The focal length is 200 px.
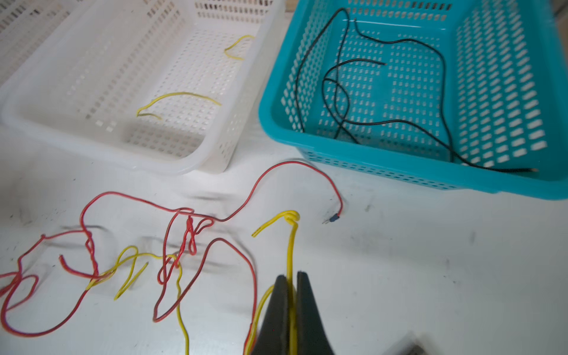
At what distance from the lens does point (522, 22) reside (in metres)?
0.217

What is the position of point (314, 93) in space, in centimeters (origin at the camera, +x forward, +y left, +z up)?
(30.0, -3.5, 11.1)

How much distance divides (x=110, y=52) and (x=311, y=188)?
0.348 metres

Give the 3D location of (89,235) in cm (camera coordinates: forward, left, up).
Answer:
(26.6, 27.0, -7.9)

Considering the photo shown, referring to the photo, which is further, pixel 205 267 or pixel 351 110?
pixel 351 110

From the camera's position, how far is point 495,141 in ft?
0.688

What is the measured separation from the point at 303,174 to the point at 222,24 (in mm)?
333

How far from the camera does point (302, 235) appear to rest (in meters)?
0.244

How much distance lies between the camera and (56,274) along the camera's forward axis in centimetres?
25.3

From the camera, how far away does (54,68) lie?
0.247 meters

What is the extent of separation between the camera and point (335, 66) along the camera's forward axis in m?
0.330

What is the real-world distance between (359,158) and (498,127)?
17.4 centimetres

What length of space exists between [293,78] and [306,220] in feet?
0.525

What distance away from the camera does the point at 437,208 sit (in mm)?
242

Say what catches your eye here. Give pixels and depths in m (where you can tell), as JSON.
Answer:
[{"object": "blue basket", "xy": [399, 172], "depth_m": 0.159}, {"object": "yellow cable", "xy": [290, 245]}]

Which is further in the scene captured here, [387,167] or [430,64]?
[430,64]

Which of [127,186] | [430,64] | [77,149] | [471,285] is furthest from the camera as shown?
[430,64]

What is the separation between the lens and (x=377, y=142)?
278mm
